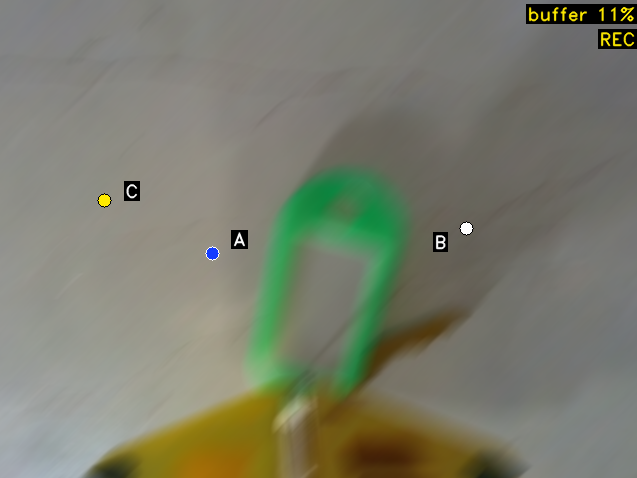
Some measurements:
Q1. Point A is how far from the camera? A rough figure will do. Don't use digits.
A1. four inches

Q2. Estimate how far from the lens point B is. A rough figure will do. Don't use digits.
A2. three inches

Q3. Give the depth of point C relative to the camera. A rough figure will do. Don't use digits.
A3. four inches

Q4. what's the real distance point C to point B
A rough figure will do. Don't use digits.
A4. three inches

